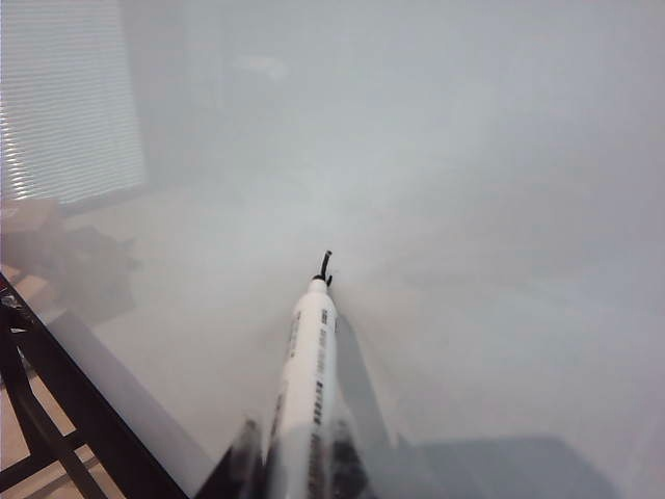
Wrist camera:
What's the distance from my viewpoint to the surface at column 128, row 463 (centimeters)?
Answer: 45.3
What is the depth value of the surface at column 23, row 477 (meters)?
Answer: 1.137
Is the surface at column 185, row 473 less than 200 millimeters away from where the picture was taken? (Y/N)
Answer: N.
